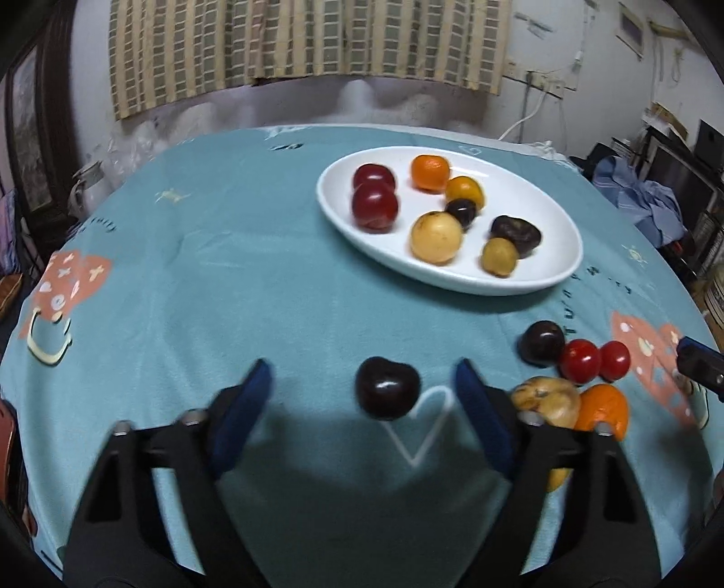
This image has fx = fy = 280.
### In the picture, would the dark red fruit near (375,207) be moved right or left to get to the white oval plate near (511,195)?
right

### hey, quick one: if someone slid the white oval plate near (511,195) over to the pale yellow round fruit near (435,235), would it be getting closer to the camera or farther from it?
closer

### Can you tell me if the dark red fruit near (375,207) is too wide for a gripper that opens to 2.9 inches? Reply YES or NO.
NO

